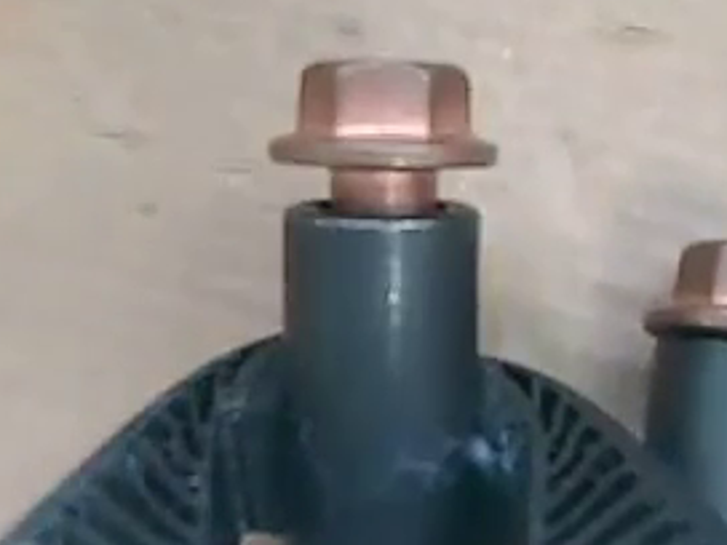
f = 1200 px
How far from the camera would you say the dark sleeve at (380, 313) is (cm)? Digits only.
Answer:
10.6
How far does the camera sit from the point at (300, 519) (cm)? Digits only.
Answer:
11.3
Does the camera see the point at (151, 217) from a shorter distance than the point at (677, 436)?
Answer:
No
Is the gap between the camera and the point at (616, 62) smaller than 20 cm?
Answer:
Yes
